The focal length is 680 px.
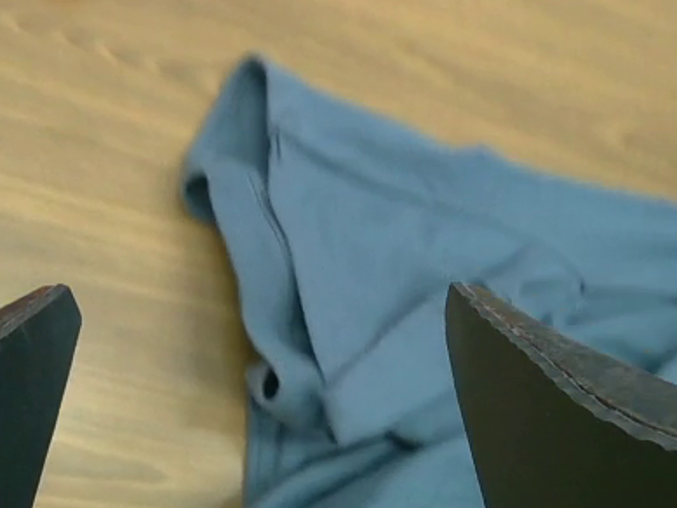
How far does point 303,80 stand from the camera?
15.99 inches

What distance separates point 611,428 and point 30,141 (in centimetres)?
31.6

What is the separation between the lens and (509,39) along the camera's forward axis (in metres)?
0.497

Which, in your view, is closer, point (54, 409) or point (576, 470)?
point (576, 470)

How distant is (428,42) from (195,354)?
0.268m

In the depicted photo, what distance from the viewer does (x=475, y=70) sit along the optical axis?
0.471 m

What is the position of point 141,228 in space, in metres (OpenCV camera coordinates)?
(-0.098, -0.013, 0.334)

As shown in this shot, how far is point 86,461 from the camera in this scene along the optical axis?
29.1cm

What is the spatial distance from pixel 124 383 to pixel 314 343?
0.089 m

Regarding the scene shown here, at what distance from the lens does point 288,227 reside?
36.7cm

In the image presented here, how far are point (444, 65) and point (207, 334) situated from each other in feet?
0.822

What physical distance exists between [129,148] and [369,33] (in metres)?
0.184

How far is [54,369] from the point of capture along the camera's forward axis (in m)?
0.134

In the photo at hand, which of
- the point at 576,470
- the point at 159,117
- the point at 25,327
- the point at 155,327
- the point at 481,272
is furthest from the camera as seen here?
the point at 481,272

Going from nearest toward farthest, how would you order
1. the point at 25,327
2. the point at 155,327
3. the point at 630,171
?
the point at 25,327, the point at 155,327, the point at 630,171

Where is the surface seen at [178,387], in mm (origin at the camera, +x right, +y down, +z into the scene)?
(-75, 62, 318)

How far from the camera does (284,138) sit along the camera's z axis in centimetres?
38.5

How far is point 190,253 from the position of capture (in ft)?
1.119

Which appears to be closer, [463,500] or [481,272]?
[463,500]

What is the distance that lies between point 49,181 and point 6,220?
0.028 metres

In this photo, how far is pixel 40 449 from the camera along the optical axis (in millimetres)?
126

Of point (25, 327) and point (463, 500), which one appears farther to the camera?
point (463, 500)

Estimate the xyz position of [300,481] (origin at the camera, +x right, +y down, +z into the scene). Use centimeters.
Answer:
(-1.8, 10.2, 30.9)
